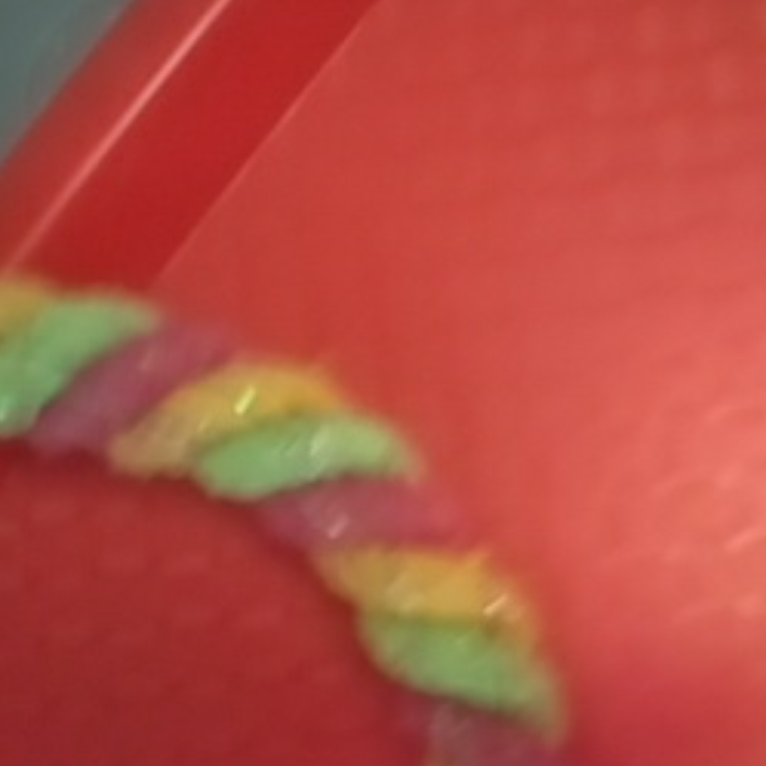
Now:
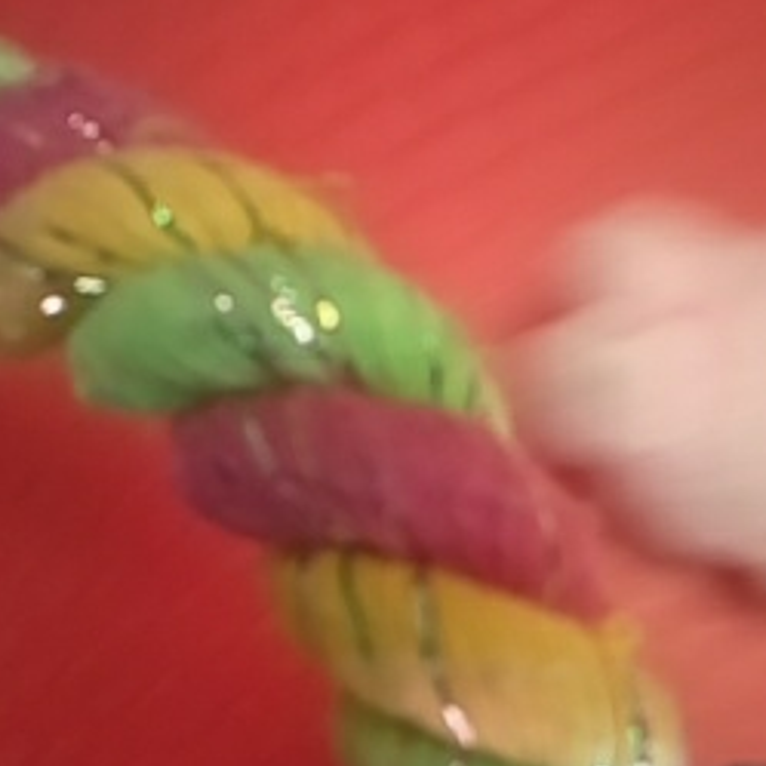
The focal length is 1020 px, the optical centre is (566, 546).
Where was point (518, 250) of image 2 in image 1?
out of view
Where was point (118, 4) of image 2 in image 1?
out of view
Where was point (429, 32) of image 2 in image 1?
out of view
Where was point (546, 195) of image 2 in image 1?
out of view
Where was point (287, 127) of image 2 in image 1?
out of view
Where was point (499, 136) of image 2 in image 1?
out of view
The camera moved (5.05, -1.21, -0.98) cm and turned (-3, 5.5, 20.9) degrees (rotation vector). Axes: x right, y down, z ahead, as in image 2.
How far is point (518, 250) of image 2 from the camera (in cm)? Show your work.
Match in image 1: out of view, so can't triangulate
Depth by eye ≈ 14.3 cm
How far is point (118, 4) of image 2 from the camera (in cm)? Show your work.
Match in image 1: out of view, so can't triangulate
Depth by eye ≈ 13.7 cm
